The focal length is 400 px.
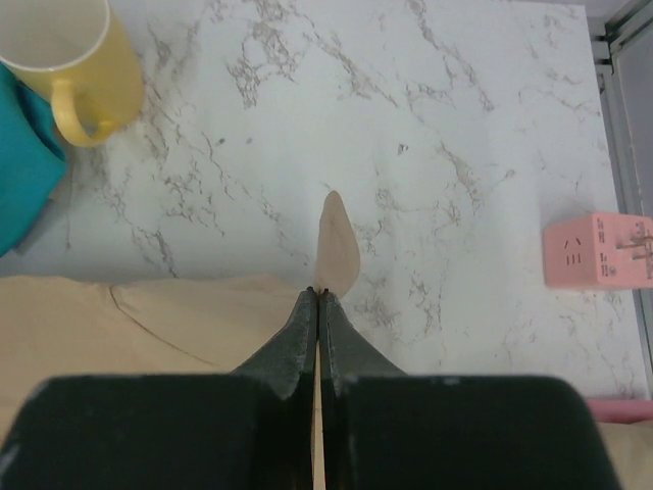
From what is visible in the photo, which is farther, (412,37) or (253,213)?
(412,37)

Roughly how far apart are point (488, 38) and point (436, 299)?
0.925 ft

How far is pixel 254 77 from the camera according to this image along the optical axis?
377 millimetres

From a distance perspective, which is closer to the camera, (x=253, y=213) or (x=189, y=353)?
(x=189, y=353)

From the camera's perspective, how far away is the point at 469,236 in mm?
373

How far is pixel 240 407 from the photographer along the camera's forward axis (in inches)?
1.29

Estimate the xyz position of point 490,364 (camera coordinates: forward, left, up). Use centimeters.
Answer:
(35.3, -14.7, -10.6)

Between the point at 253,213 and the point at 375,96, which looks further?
the point at 375,96

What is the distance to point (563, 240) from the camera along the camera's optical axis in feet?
1.156

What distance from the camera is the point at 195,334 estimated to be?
0.961 feet

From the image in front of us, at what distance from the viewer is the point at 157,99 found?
362 millimetres

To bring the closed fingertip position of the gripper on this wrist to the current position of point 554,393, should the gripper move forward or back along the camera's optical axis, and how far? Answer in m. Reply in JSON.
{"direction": "back", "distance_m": 0.116}

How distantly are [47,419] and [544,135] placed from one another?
18.20 inches

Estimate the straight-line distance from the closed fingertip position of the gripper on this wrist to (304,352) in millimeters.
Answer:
59

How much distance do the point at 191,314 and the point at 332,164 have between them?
18.1 centimetres

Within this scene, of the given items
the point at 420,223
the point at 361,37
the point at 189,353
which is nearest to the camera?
the point at 189,353

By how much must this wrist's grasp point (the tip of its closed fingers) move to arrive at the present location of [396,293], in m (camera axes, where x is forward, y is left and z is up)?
(0.205, -0.065, -0.021)

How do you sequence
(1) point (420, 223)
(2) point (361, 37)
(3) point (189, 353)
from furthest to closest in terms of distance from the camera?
(2) point (361, 37) → (1) point (420, 223) → (3) point (189, 353)

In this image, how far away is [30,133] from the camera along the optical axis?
28.4 centimetres

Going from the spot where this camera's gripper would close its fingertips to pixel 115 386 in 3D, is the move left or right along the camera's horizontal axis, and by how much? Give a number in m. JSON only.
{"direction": "left", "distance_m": 0.016}

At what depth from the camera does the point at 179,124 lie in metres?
0.360

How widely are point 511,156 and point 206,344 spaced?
0.332 meters

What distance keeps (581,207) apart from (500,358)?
17.3 centimetres

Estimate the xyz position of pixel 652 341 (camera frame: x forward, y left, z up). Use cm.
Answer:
(39.7, -32.9, -9.6)

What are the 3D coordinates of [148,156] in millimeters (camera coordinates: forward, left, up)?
(351, 156, 79)

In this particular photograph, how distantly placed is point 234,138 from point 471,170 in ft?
0.747

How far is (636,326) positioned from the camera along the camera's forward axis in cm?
37.7
